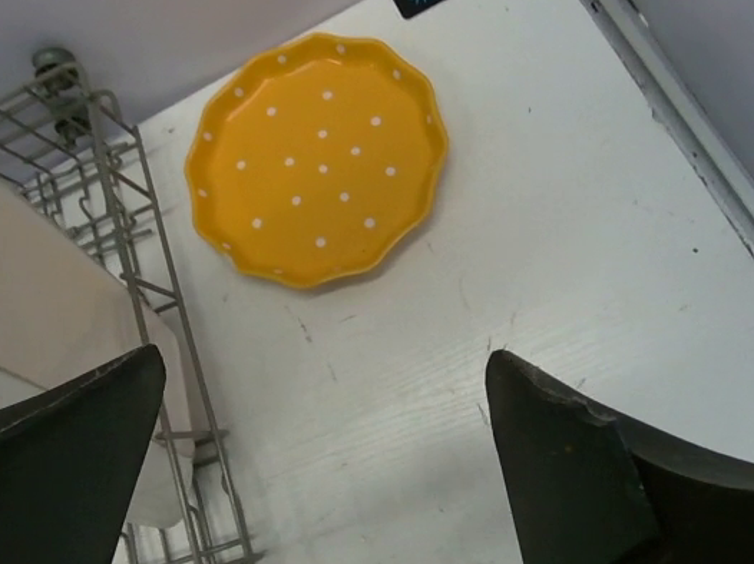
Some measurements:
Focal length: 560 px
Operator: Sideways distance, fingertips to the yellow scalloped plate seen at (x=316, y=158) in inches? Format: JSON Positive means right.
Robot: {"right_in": -0.7}
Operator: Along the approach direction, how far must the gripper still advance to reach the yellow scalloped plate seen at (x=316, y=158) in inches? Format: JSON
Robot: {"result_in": 10.4}
